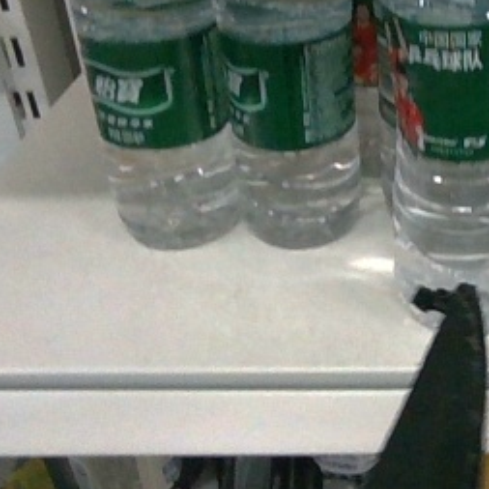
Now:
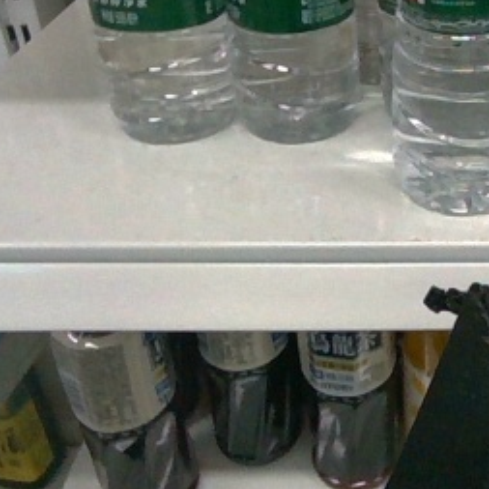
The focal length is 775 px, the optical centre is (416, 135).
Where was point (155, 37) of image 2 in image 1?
[161, 153]
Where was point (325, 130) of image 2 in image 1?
[329, 234]
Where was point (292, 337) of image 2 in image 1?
hidden
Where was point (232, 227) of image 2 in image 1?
[238, 349]
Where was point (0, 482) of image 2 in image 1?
out of view
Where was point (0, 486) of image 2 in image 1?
out of view
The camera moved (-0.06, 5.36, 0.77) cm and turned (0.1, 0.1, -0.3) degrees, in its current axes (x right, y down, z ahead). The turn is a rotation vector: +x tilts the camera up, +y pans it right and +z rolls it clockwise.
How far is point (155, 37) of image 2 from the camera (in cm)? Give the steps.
Same point in image 1: (161, 153)
Lens distortion: small
Without the rotation = (161, 153) rotated by (-0.1, -0.1, 0.3) degrees = (159, 153)
Disparity in y = 153 - 37 = 116 px
Pixels from centre = 153 - 135 = 18 px
Depth = (focal length * move down - pixels from centre * move ahead) / disparity = (775 * 5.36 - 18 * 0.77) / 116 = (4154 - 13.86) / 116 = 4140.14 / 116 = 35.7 cm
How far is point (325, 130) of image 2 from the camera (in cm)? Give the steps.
Same point in image 1: (329, 234)
Lens distortion: small
Without the rotation = (329, 234) rotated by (-0.1, -0.1, 0.3) degrees = (327, 235)
Disparity in y = 235 - 130 = 105 px
Pixels from centre = 235 - 135 = 100 px
Depth = (focal length * move down - pixels from centre * move ahead) / disparity = (775 * 5.36 - 100 * 0.77) / 105 = (4154 - 77) / 105 = 4077 / 105 = 38.8 cm
